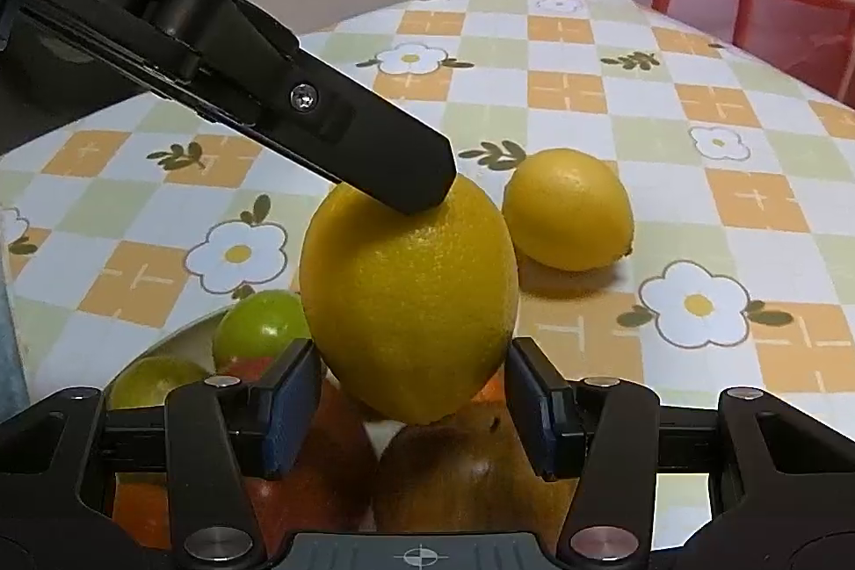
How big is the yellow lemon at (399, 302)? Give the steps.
Real span: about 4.6 cm
Edges: (304, 310), (517, 293)
Apparent span = sqrt((517 - 304)^2 + (310 - 293)^2) = 214 px
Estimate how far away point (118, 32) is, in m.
0.081
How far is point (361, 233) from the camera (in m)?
0.130
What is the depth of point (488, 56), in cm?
49.6
